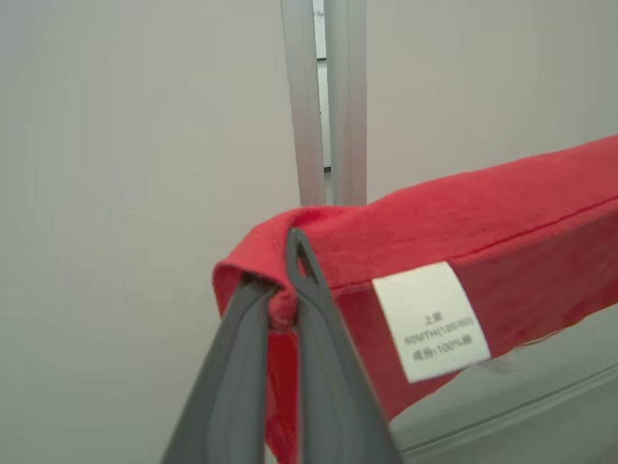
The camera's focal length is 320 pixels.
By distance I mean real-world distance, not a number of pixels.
The straight-line distance between point [79, 294] and point [382, 146] is 35.9 cm.
The image puts point [79, 294] at a depth of 30.3 cm.
From where the picture was taken, point [588, 394] is about 59.6 cm away.
Comparing point [9, 47] with point [577, 28], the object at greater depth is point [577, 28].
Point [164, 327] sits 34.8 cm from the camera.
Point [578, 76] lies at roughly 39.5 cm from the camera.
